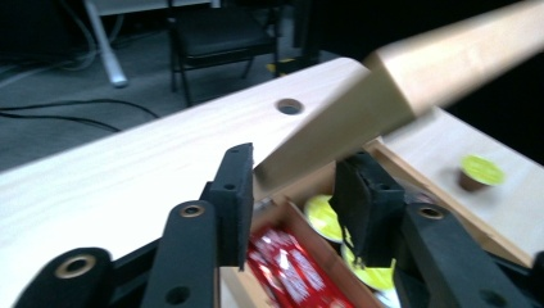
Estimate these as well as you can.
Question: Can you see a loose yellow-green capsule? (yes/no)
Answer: Yes.

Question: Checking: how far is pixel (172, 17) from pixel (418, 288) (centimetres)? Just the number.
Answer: 114.8

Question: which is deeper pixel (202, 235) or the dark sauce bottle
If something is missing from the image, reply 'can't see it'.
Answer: can't see it

